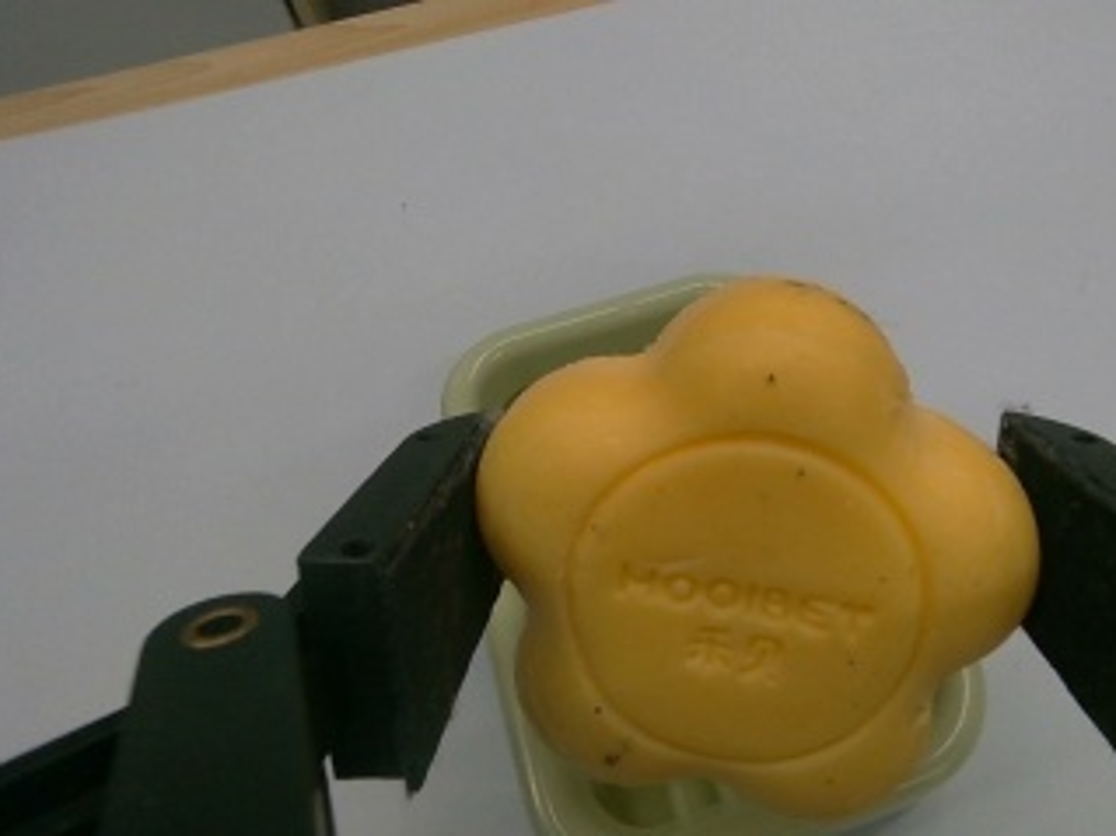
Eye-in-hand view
Q1. i wonder if the yellow flower-shaped soap bar is wider than 7 cm
A1. No

Q2. I'd like the distance from the camera to the yellow flower-shaped soap bar.
A2. Roughly 7.3 cm

